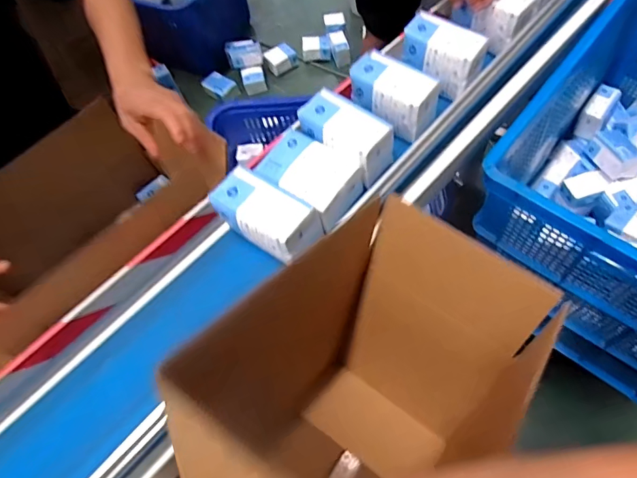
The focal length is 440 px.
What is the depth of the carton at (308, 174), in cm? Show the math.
Endpoints: (275, 143), (352, 206)
Physical size ≈ 13.8 cm
Size in pixels = √((352 − 275)² + (206 − 143)²) = 99 px
Distance = focal length × physical size / size in pixels = 440 × 13.8 / 99 = 61.3 cm
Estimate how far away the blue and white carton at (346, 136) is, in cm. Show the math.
Endpoints: (311, 98), (389, 166)
Physical size ≈ 14.8 cm
Size in pixels = √((389 − 311)² + (166 − 98)²) = 103 px
Distance = focal length × physical size / size in pixels = 440 × 14.8 / 103 = 63.2 cm
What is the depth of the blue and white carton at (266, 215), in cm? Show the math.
Endpoints: (219, 184), (312, 245)
Physical size ≈ 14.3 cm
Size in pixels = √((312 − 219)² + (245 − 184)²) = 111 px
Distance = focal length × physical size / size in pixels = 440 × 14.3 / 111 = 56.7 cm
